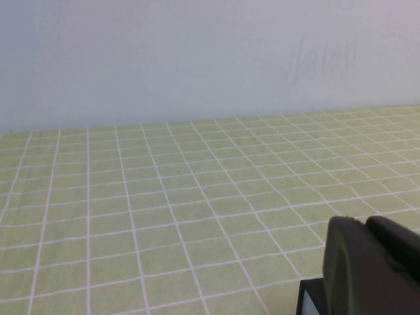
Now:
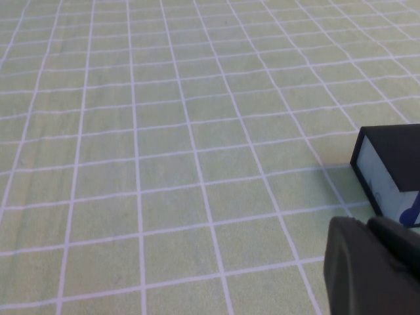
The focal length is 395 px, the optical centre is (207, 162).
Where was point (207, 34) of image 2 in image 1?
[161, 183]
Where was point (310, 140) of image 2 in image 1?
[258, 290]
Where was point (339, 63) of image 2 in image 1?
[280, 209]
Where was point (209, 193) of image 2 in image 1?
out of view
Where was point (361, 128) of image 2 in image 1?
[301, 281]
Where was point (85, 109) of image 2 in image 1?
[39, 267]
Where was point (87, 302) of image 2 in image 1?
out of view
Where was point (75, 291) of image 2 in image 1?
out of view
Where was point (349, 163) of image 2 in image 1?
[295, 313]
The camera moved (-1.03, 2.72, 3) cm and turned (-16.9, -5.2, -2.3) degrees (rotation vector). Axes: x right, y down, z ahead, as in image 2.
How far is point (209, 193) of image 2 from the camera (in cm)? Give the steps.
In image 1: out of view, so can't triangulate
Depth by eye ≈ 28.6 cm
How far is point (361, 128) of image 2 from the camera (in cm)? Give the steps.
In image 1: (301, 281)
Lens distortion: small
Without the rotation = (301, 281) rotated by (16.9, 5.2, 2.3) degrees = (332, 167)
Disparity in y = 167 − 128 = 39 px
Pixels from centre = 167 − 162 = 5 px
Depth = (focal length × move down − pixels from centre × move ahead) / disparity = (395 × 2.72 − 5 × 3) / 39 = (1074.4 − 15) / 39 = 1059.4 / 39 = 27.2 cm
